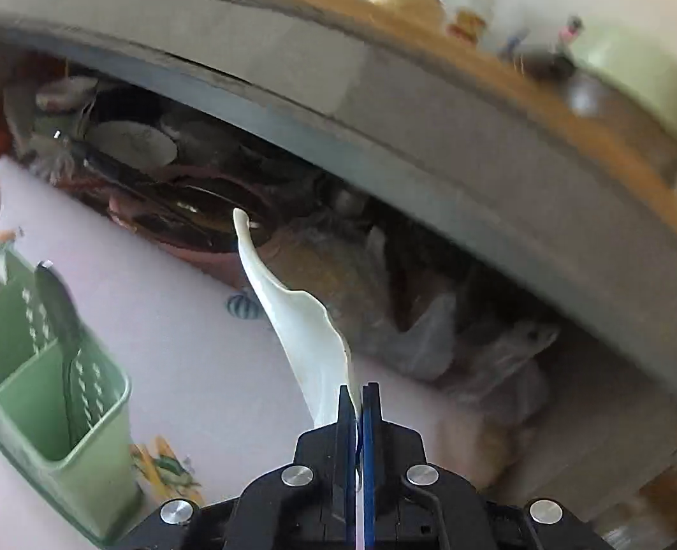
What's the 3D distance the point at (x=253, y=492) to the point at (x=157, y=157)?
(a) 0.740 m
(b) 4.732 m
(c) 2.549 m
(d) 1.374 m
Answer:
a
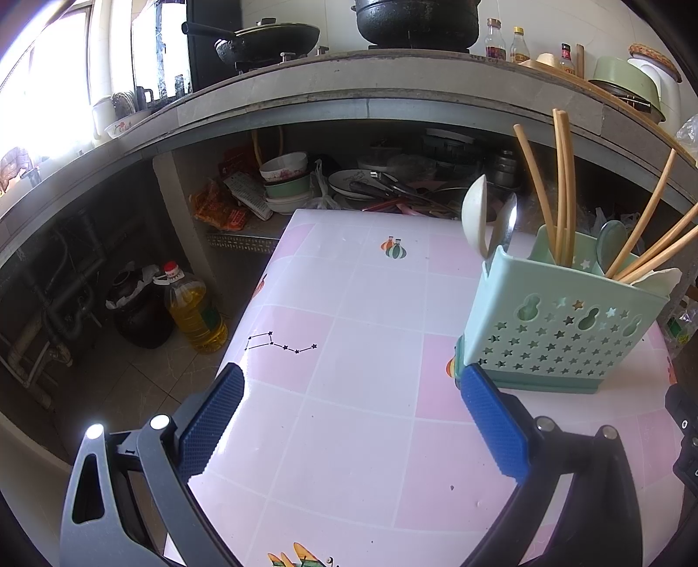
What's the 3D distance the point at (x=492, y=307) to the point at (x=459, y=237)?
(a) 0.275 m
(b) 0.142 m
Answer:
a
